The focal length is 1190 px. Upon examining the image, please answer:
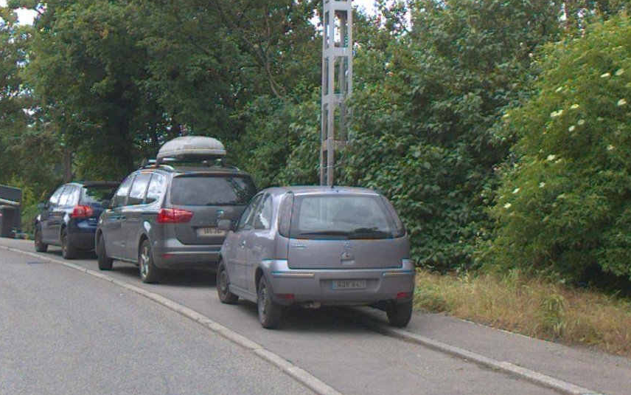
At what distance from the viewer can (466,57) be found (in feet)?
53.1

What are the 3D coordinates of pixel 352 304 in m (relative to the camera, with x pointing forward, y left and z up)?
(12.78, -0.39, -1.08)

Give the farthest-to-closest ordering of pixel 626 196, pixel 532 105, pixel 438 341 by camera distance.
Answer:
pixel 532 105, pixel 626 196, pixel 438 341

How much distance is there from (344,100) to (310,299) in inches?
212

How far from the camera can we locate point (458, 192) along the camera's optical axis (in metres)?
15.7

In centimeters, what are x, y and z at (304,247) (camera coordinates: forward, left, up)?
(1224, 11, -49)

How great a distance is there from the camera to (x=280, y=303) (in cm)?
1229

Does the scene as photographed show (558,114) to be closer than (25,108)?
Yes

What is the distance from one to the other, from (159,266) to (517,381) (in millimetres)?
8986

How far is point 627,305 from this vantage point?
12.4m

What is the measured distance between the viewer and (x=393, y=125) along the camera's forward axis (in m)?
16.5

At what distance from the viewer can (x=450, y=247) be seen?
50.0 feet

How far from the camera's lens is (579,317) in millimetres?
11950

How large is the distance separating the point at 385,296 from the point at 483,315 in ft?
4.94

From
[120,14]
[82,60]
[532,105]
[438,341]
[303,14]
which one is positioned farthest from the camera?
[82,60]

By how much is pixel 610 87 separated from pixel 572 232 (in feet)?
5.05

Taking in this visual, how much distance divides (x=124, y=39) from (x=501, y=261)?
41.2 feet

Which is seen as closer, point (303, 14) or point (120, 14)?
point (120, 14)

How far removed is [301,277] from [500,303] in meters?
2.35

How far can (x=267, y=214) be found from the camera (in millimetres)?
13030

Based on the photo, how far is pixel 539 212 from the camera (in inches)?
515

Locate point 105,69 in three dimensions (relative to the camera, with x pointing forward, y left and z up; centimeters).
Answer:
(2769, 494, 286)

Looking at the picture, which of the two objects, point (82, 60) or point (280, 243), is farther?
point (82, 60)
